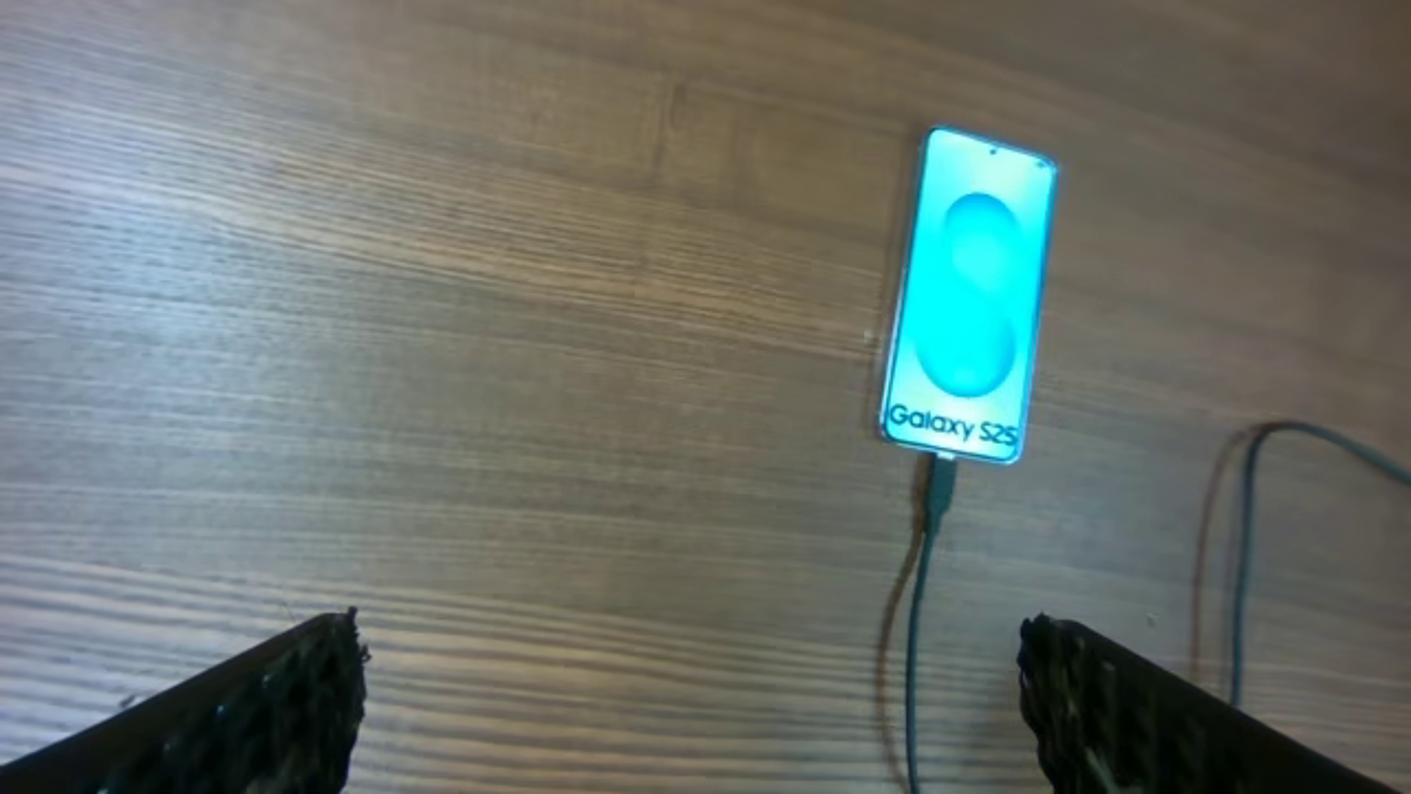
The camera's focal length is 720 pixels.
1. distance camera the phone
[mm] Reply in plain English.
The scene depth at the phone is 322 millimetres.
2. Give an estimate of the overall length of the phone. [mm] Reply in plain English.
Lengthwise, the phone comes in at around 145 millimetres.
